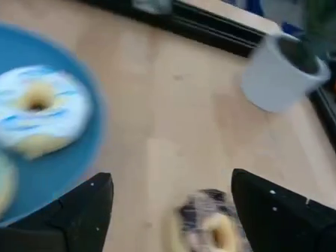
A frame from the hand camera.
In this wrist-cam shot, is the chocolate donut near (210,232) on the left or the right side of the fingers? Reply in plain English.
Horizontally, the chocolate donut near (210,232) is offset from the gripper to the right.
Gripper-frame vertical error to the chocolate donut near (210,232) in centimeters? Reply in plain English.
In the wrist camera image, the vertical offset of the chocolate donut near (210,232) from the gripper's pointing line is 7.4 cm down.
